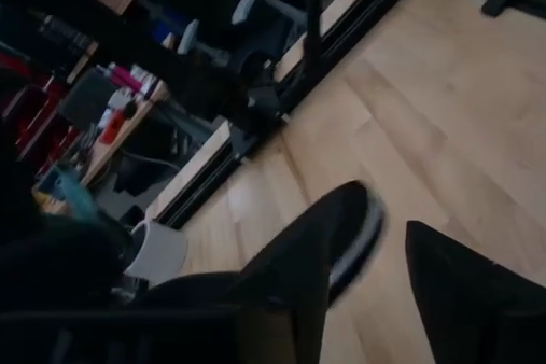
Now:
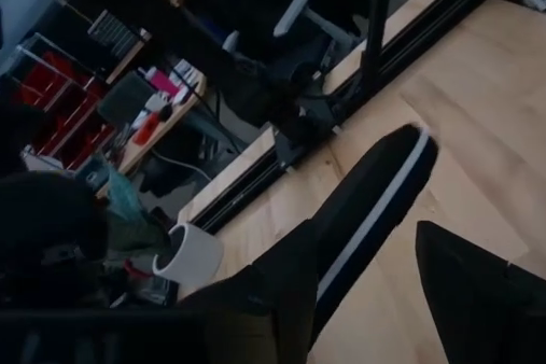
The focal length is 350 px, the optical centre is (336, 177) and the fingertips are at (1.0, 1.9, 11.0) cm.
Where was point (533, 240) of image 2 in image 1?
[451, 211]
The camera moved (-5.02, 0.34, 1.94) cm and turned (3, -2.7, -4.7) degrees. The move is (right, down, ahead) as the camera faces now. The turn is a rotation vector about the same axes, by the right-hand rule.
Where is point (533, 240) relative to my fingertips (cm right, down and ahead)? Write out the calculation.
Same point in image 1: (451, 211)
Lens distortion: small
Without the rotation = (451, 211) rotated by (-3, 2.7, 4.7) degrees = (466, 241)
Shift in x = 466 - 533 = -67 px
Pixels from centre = 466 - 336 = 130 px
Depth = (focal length * move right - pixels from centre * move ahead) / shift = (350 * (-5.02) - 130 * 1.94) / (-67) = (-1757 - 252.2) / (-67) = -2009.2 / (-67) = 30.0 cm
Right of the camera ≈ 17.1 cm
Down from the camera ≈ 5.5 cm
Offset = (right, down, depth) - fingertips = (17.1, 5.5, 30.0) - (1.0, 1.9, 11.0) = (16.1, 3.6, 19.0) cm
Between the fingers? no
